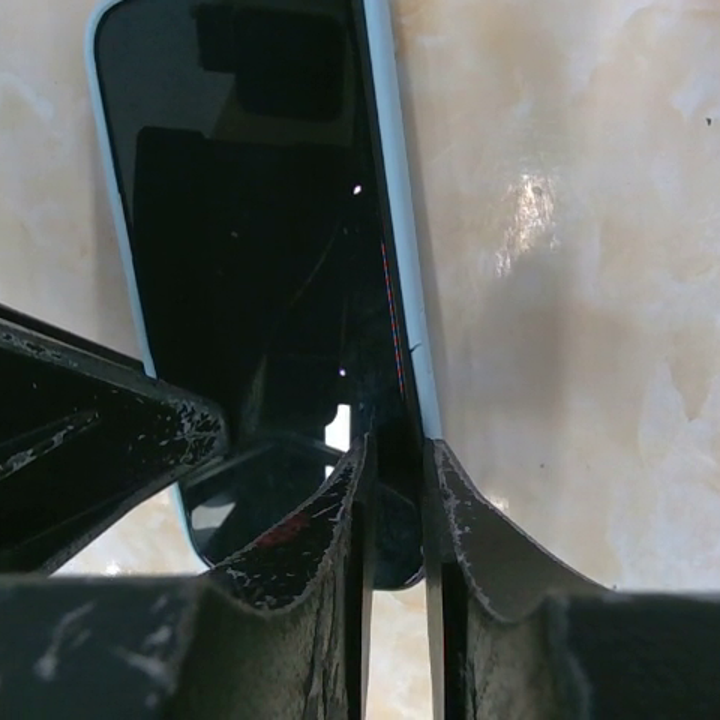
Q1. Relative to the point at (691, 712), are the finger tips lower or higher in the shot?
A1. higher

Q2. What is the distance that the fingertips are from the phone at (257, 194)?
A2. about 70 mm

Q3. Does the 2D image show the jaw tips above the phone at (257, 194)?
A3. no

